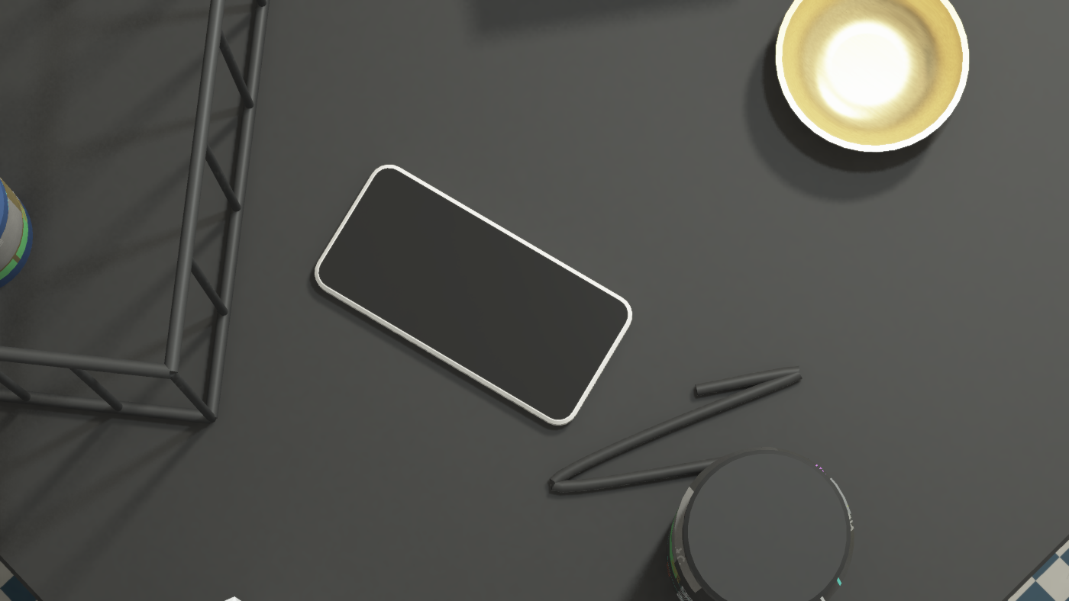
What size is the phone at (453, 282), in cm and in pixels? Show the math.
Real span ≈ 14.7 cm
Edge pixels: (344, 218), (602, 370)
Span in the image = √((602 - 344)² + (370 - 218)²) = 299 px
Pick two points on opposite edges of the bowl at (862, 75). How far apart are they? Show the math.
Real span ≈ 9.2 cm
Edge pixels: (778, 75), (967, 75)
Span in the image = 967 - 778 = 189 px
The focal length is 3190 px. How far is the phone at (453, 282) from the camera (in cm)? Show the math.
Distance from the camera = focal length × real span / span in the image = 3190 × 14.7 / 299 = 156.8 cm
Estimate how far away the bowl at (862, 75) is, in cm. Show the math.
Distance from the camera = focal length × real span / span in the image = 3190 × 9.2 / 189 = 155.3 cm
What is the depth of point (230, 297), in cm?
155.7
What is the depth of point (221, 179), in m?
1.48
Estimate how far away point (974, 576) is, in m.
1.54
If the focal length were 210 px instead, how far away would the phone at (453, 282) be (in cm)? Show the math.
Distance from the camera = focal length × real span / span in the image = 210 × 14.7 / 299 = 10.3 cm
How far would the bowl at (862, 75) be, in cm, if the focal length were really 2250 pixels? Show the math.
Distance from the camera = focal length × real span / span in the image = 2250 × 9.2 / 189 = 109.5 cm
